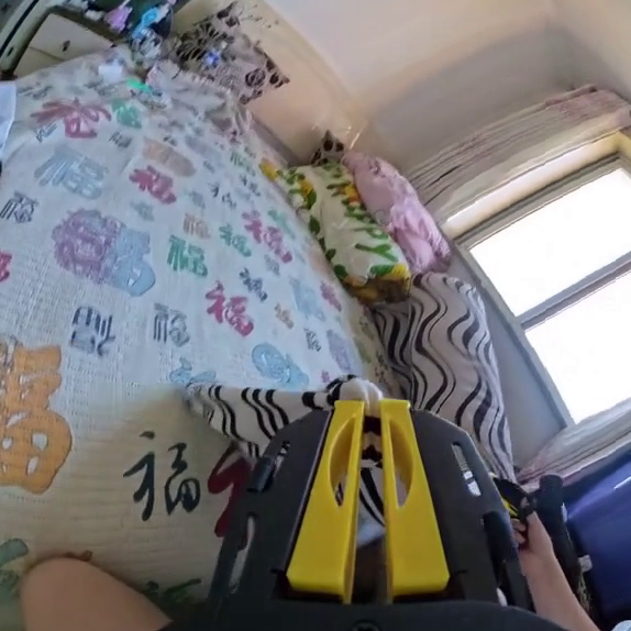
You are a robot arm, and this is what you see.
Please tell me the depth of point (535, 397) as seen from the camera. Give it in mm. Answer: About 1263 mm
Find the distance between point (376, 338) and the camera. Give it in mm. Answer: About 1493 mm
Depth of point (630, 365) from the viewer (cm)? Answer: About 109.4 cm
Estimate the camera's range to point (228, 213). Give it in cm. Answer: About 95.2 cm
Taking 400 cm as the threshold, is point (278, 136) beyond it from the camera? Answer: No
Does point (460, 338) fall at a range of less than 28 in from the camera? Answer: No
